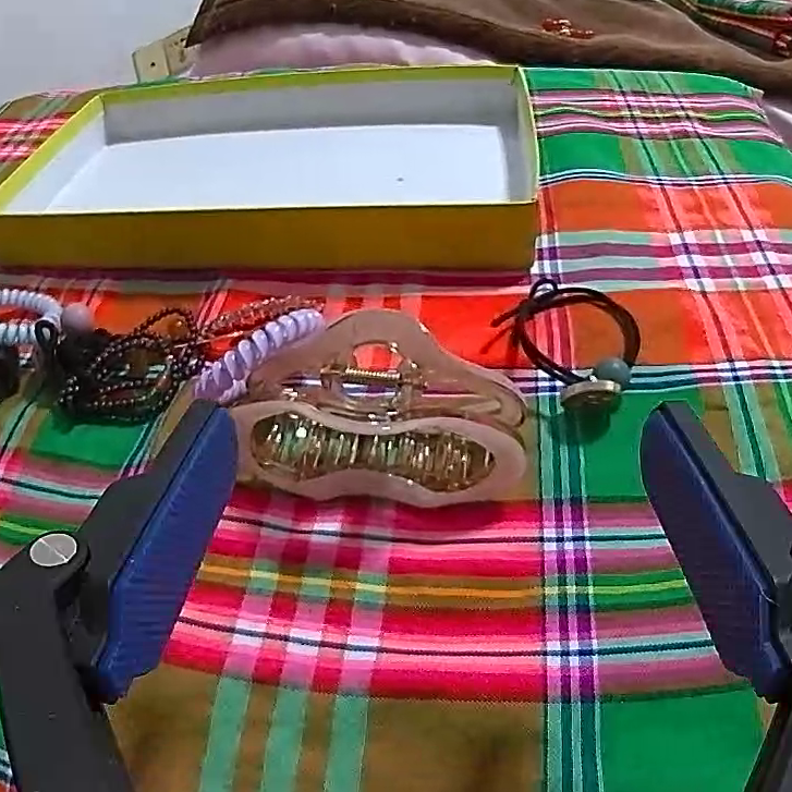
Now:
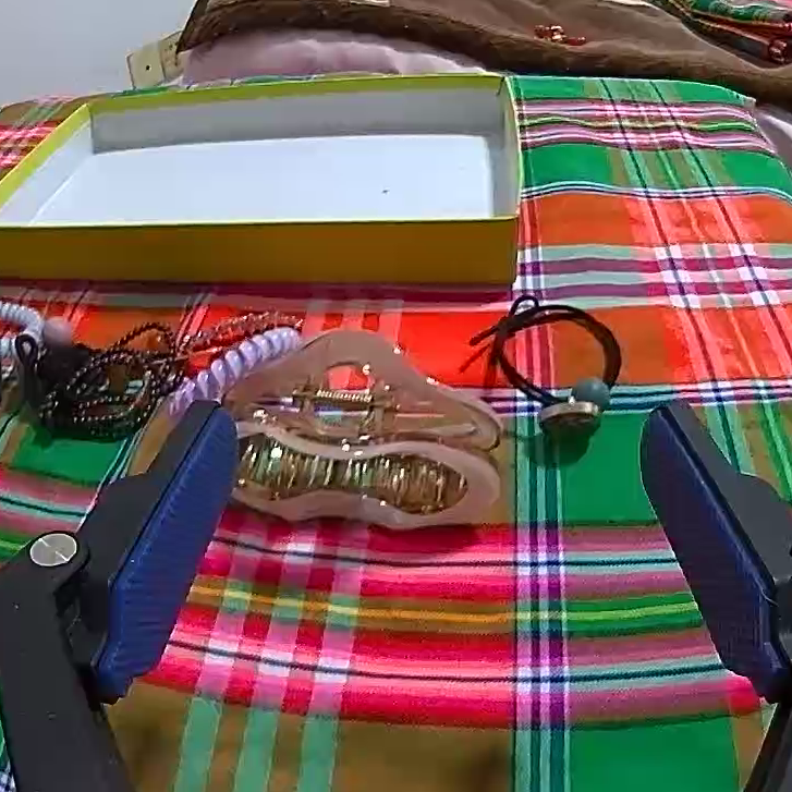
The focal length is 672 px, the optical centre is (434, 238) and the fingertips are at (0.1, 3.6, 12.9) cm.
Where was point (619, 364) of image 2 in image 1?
[638, 344]
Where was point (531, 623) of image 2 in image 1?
[559, 597]
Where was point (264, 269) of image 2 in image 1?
[283, 254]
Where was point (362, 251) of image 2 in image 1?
[380, 235]
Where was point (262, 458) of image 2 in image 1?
[287, 438]
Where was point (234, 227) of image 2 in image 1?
[252, 212]
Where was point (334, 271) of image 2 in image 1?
[353, 256]
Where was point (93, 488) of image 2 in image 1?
[111, 475]
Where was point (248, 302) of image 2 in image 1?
[269, 287]
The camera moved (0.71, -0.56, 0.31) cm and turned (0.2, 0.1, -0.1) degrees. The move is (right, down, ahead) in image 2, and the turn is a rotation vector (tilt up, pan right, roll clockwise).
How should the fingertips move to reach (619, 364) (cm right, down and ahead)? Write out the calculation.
Match in image 1: (638, 344)
Lens distortion: small
Corrected for the turn = (638, 344) rotated by (-0.2, -0.1, 0.1) degrees = (637, 347)
Disparity in x = 637 - 619 = 18 px
Pixels from centre = 637 - 434 = 203 px
Depth = (focal length * move right - pixels from centre * move ahead) / disparity = (672 * 0.71 - 203 * 0.31) / 18 = (477.12 - 62.93) / 18 = 414.19 / 18 = 23.0 cm
Right of the camera ~ 6.6 cm
Down from the camera ~ 4.5 cm
From the fingertips = (right, down, depth) - fingertips = (6.6, 4.5, 23.0) - (0.1, 3.6, 12.9) = (6.5, 0.9, 10.1) cm
Between the fingers? no
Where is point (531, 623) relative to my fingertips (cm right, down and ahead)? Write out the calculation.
Match in image 1: (559, 597)
Lens distortion: too large to triangulate
Depth ~ 15.9 cm
Right of the camera ~ 2.6 cm
Down from the camera ~ 10.4 cm
From the fingertips = (right, down, depth) - fingertips = (2.6, 10.4, 15.9) - (0.1, 3.6, 12.9) = (2.5, 6.8, 3.0) cm
Between the fingers? no
